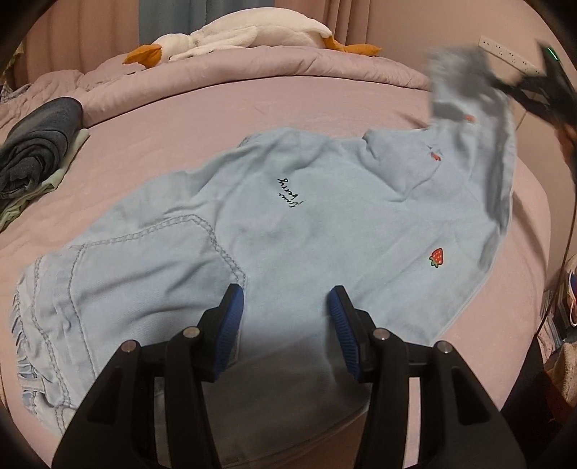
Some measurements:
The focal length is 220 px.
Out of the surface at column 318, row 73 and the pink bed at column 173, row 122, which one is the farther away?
The surface at column 318, row 73.

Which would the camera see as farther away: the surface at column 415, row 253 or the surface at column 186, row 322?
The surface at column 415, row 253.

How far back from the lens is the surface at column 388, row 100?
0.401 meters.

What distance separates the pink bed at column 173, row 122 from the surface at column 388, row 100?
0.447 meters.

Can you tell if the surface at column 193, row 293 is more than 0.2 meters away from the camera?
Nope.

